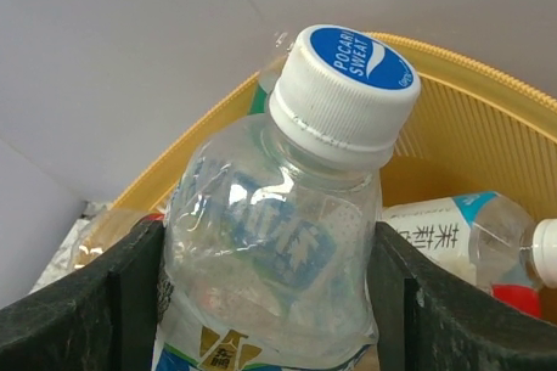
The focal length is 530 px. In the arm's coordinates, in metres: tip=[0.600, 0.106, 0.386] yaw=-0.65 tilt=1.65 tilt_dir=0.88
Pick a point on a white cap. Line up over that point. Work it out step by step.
White cap: at (348, 88)
Where the gripper would land: (265, 230)
Gap right in the picture: about 0.039 m
Gap up in the picture: about 0.005 m
Picture right, in the arm's axes = (cos(yaw), sin(yaw)) = (cos(-0.65), sin(-0.65)) = (0.796, -0.605)
Picture up, in the arm's axes = (-sin(yaw), cos(yaw)) = (0.605, 0.796)
Move = gap right * picture right + gap up * picture up = 0.039 * (0.796, -0.605) + 0.005 * (0.605, 0.796) = (0.034, -0.020) m
New position = tip + move = (0.600, 0.106) + (0.034, -0.020) = (0.634, 0.086) m
Length of the move = sqrt(0.034^2 + (-0.020)^2) = 0.039 m
Already lined up (within 0.02 m)? 0.039 >= 0.02, so no
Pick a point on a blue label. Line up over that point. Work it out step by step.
Blue label: at (366, 61)
Where the gripper would land: (265, 230)
Gap right in the picture: about 0.044 m
Gap up in the picture: about 0.017 m
Picture right, in the arm's axes = (cos(yaw), sin(yaw)) = (cos(-0.65), sin(-0.65)) = (0.796, -0.605)
Picture up, in the arm's axes = (-sin(yaw), cos(yaw)) = (0.605, 0.796)
Move = gap right * picture right + gap up * picture up = 0.044 * (0.796, -0.605) + 0.017 * (0.605, 0.796) = (0.045, -0.013) m
New position = tip + move = (0.600, 0.106) + (0.045, -0.013) = (0.645, 0.093) m
Length of the move = sqrt(0.045^2 + (-0.013)^2) = 0.047 m
Already lined up (within 0.02 m)? 0.047 >= 0.02, so no
